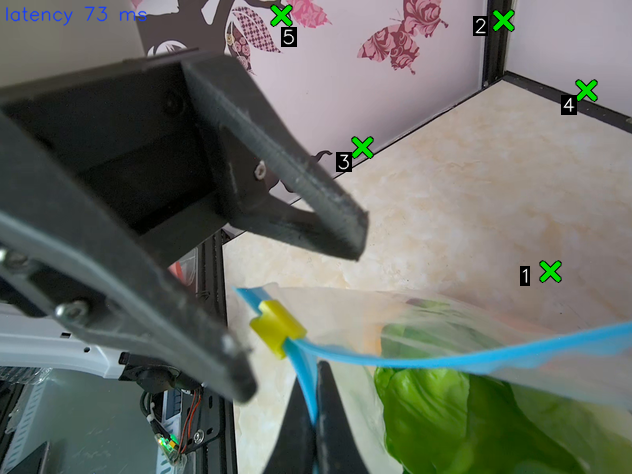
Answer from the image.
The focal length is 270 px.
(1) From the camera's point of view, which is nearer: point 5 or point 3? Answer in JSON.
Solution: {"estimate": "point 5"}
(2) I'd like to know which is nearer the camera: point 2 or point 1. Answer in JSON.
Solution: {"estimate": "point 1"}
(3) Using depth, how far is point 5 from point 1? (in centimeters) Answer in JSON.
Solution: {"estimate_cm": 53.0}
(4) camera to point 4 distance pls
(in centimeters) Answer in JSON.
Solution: {"estimate_cm": 45.5}
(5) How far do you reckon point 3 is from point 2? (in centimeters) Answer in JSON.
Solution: {"estimate_cm": 34.9}
